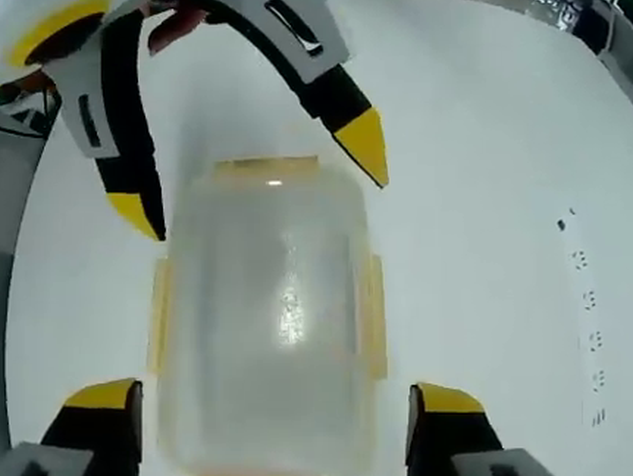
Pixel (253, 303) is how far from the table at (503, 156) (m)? 0.284 m
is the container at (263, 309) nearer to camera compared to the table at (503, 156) Yes
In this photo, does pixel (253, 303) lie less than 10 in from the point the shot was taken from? Yes
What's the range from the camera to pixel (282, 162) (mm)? 262 mm
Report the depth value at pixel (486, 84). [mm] 322 mm
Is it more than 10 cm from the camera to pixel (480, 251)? Yes
